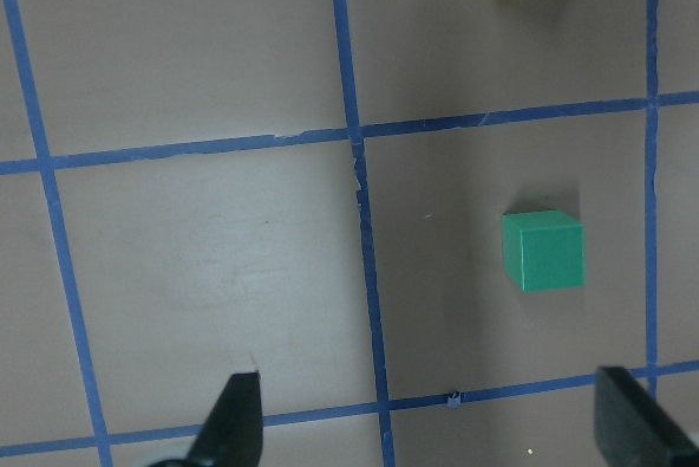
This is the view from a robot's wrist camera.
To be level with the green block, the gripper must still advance 25 cm.
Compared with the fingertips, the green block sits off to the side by 11 cm right.
